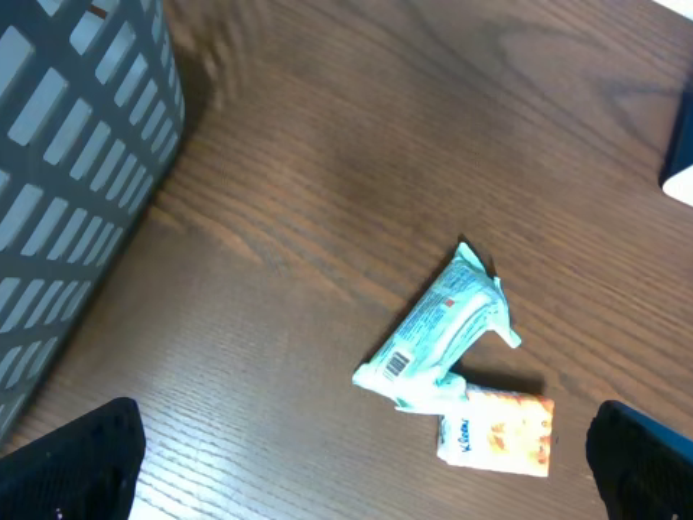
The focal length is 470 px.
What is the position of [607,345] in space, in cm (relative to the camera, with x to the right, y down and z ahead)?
(20.8, 6.9, 36.5)

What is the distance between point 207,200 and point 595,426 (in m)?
0.302

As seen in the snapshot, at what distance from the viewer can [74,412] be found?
1.042ft

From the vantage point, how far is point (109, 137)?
0.207 m

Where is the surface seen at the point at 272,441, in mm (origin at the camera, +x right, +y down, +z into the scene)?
(-52, 127, 329)

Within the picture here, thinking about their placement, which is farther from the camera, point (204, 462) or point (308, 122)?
point (308, 122)

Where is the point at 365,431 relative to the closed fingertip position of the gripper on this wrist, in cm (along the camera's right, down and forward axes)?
(1.2, 8.9, 24.2)

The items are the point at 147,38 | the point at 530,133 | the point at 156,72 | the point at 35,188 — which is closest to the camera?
the point at 35,188

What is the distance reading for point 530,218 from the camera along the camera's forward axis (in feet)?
1.213

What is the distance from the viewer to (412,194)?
36.0 centimetres

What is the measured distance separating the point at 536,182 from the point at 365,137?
0.467 ft

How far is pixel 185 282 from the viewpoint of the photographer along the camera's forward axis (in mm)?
335

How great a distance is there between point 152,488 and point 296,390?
0.115 meters

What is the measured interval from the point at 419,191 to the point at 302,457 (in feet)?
0.699

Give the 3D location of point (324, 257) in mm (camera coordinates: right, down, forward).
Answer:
(-16, -2, 348)

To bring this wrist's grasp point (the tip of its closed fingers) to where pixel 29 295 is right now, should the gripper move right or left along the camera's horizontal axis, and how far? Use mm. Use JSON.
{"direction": "left", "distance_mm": 143}

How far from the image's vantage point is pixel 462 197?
0.365 metres

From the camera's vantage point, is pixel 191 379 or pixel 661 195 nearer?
pixel 191 379

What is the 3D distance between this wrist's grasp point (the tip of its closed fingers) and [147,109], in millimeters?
202

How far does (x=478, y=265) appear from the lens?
347 millimetres

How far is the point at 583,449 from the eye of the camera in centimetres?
35.4

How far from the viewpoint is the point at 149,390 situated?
324 mm

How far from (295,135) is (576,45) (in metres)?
0.255

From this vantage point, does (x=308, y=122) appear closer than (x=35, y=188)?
No

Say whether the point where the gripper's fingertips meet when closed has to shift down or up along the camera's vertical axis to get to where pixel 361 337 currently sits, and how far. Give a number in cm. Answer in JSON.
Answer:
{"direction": "down", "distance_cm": 2.3}

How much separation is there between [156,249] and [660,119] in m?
0.426

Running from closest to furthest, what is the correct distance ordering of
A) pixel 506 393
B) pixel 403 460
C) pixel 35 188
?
1. pixel 35 188
2. pixel 506 393
3. pixel 403 460
